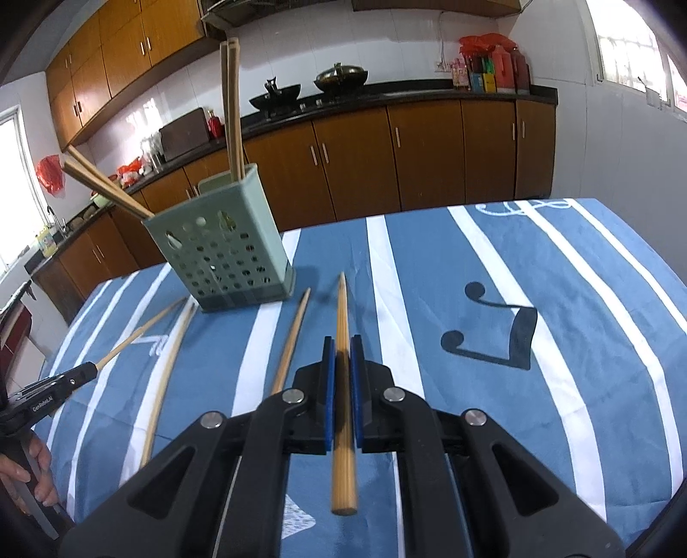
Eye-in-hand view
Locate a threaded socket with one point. I don't see any threaded socket in this image.
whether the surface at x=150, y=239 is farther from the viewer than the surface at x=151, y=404 yes
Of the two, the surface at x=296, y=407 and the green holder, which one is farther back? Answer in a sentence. The green holder is further.
